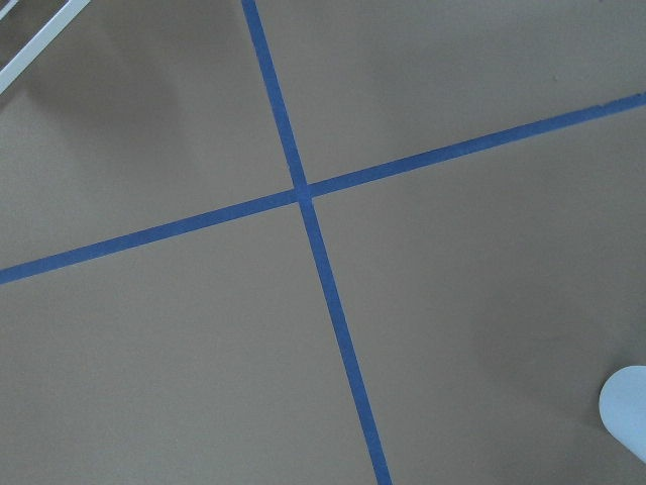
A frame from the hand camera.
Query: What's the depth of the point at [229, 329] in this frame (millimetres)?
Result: 339 millimetres from the camera.
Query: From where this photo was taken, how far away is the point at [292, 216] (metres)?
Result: The depth is 0.343 metres.
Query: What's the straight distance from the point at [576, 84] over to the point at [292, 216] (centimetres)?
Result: roughly 23.6 centimetres
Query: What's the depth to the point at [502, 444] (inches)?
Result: I'd estimate 13.6 inches.
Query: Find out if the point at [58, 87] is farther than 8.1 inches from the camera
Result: yes
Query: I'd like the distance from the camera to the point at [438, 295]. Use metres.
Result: Close to 0.345 metres.
